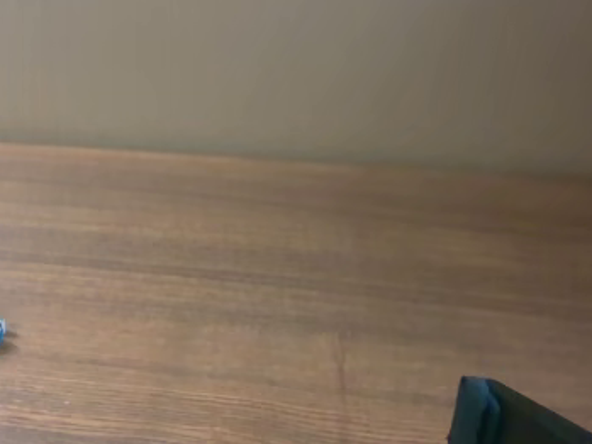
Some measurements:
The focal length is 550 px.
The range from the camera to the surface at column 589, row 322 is 44.2 cm.
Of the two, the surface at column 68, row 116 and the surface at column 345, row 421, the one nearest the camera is the surface at column 345, row 421.
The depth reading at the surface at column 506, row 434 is 9.0 cm.
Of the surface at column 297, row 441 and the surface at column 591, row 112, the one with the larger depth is the surface at column 591, row 112.
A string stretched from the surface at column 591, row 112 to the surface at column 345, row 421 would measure 48.6 cm.
